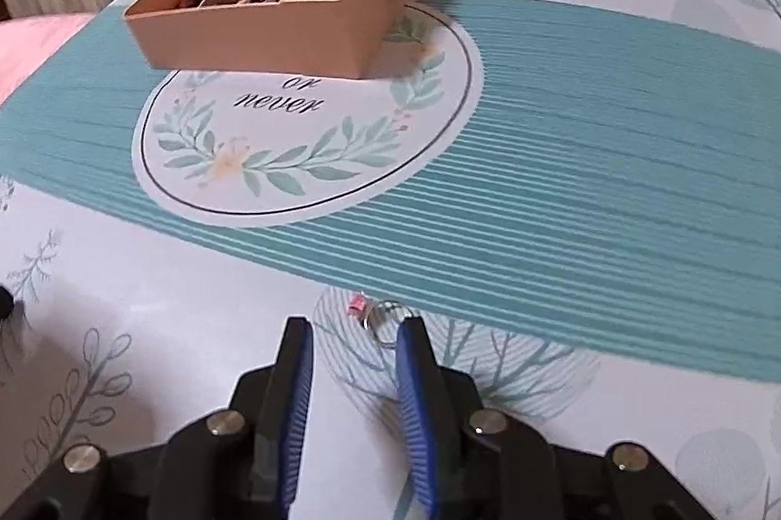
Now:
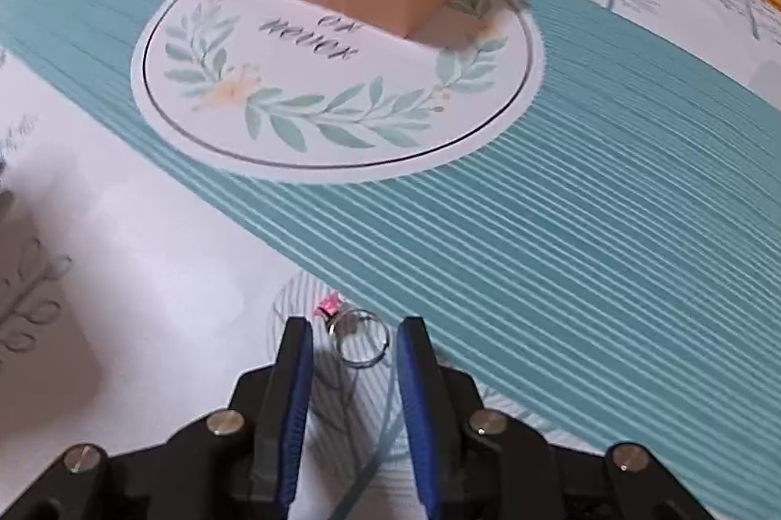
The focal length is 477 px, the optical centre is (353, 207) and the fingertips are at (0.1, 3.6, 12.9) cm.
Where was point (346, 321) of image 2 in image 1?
[374, 313]
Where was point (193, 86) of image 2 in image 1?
[193, 168]
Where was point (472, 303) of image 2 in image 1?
[475, 270]
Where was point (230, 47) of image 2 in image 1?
[215, 128]
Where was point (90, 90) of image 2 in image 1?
[104, 195]
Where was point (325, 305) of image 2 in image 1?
[354, 304]
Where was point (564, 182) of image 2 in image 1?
[525, 154]
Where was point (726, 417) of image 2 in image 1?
[732, 299]
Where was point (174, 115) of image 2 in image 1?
[185, 196]
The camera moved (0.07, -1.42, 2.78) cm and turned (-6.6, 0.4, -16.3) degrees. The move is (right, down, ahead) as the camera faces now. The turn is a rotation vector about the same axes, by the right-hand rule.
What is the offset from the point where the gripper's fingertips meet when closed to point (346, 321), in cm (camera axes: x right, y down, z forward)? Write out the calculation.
Same point in image 1: (374, 313)
Lens distortion: small
Without the rotation = (374, 313) rotated by (6.6, -0.4, 16.3) degrees = (348, 258)
Disparity in y = 258 - 321 = -63 px
Pixels from centre = 258 - 207 = 51 px
Depth = (focal length × move down - pixels from centre × move ahead) / disparity = (477 × (-1.42) - 51 × 2.78) / (-63) = (-677.34 - 141.78) / (-63) = -819.12 / (-63) = 13.0 cm
Right of the camera = (x - centre x) × depth / focal length = (346 - 353) × 13.0 / 477 = -0.2 cm
Down from the camera = (y - centre y) × depth / focal length = (321 - 207) × 13.0 / 477 = 3.1 cm
Offset = (right, down, depth) - fingertips = (-0.2, 3.1, 13.0) - (0.1, 3.6, 12.9) = (-0.3, -0.5, 0.1) cm
If I closed now, would that point be between the fingertips? yes
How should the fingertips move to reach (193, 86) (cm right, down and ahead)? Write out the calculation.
Same point in image 1: (193, 168)
Lens distortion: too large to triangulate
Depth ≈ 19.8 cm
Right of the camera ≈ -7.1 cm
Down from the camera ≈ -5.4 cm
Offset = (right, down, depth) - fingertips = (-7.1, -5.4, 19.8) - (0.1, 3.6, 12.9) = (-7.2, -9.0, 6.9) cm
If I closed now, would that point be between the fingertips? no
